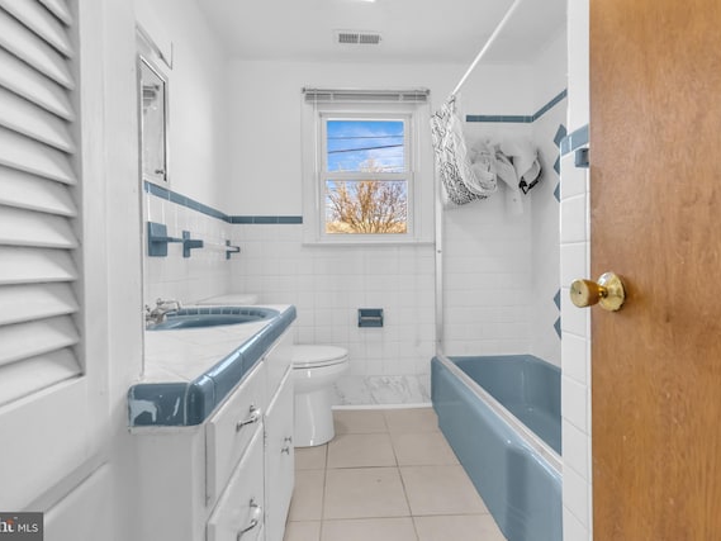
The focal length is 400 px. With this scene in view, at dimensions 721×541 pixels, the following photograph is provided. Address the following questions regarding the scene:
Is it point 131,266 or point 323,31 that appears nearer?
point 131,266

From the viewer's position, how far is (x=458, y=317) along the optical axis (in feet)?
9.10

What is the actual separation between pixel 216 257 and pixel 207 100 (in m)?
0.89

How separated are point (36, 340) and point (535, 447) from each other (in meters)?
1.42

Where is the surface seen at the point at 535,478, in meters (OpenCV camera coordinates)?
(0.56, 0.66, 1.27)

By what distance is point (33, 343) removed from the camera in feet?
1.30

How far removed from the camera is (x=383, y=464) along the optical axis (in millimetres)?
1995

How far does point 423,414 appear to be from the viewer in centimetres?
264

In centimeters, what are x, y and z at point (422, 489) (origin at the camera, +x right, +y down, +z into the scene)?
(28, 97, 178)

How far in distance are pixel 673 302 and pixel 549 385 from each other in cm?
212

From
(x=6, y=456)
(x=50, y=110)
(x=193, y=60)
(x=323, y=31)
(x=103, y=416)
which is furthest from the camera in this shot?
(x=323, y=31)

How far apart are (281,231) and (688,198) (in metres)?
2.40

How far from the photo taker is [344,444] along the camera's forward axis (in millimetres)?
2227

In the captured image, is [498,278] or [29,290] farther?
[498,278]

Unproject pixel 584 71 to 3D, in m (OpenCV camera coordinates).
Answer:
(0.51, -0.45, 0.90)

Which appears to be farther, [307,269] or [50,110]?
[307,269]

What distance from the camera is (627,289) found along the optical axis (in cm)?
67

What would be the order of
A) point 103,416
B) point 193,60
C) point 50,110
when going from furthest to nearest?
point 193,60, point 103,416, point 50,110

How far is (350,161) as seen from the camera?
2842 millimetres

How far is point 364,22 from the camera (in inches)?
91.1

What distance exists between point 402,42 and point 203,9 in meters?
1.16

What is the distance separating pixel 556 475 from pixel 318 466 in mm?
1180

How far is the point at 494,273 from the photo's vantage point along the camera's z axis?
2.78 meters
